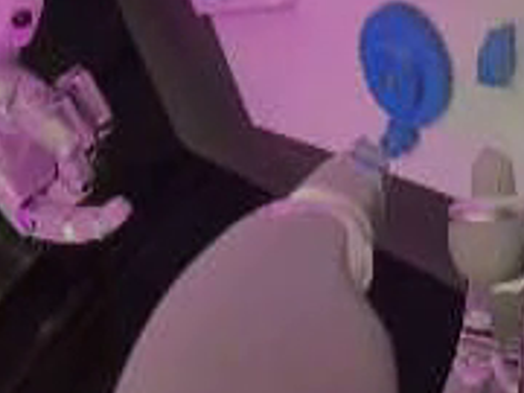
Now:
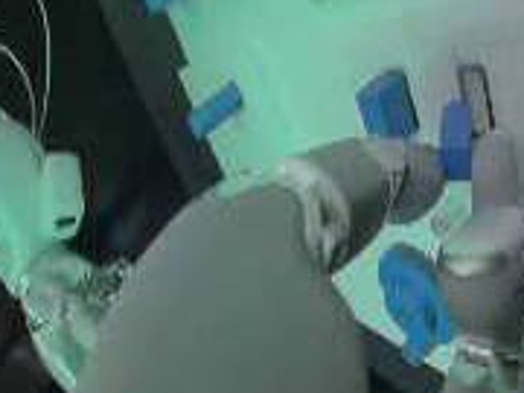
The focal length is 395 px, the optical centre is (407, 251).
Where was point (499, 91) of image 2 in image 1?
out of view
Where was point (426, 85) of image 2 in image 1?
out of view
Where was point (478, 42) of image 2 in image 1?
out of view
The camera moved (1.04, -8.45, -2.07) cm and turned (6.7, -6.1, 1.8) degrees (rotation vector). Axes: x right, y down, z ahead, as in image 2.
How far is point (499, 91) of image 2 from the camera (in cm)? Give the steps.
Same point in image 1: out of view, so can't triangulate
Depth by eye ≈ 12.7 cm
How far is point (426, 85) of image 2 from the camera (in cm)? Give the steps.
Same point in image 1: out of view, so can't triangulate
Depth by eye ≈ 14.6 cm
